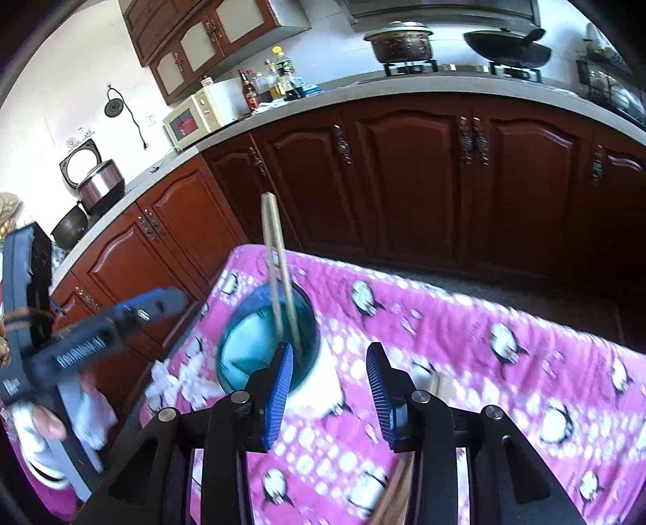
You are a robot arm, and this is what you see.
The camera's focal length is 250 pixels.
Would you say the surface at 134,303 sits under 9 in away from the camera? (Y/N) Y
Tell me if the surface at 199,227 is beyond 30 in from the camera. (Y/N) Y
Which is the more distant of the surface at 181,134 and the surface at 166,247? Looks like the surface at 181,134.
